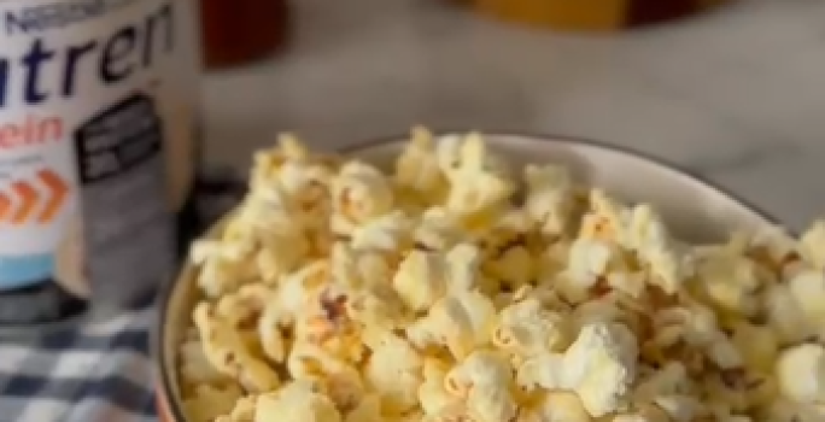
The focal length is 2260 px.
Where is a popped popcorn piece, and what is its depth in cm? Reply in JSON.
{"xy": [602, 367], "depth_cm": 62.9}
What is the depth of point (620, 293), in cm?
67.8
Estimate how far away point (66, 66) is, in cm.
74.8
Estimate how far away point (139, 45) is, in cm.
76.2
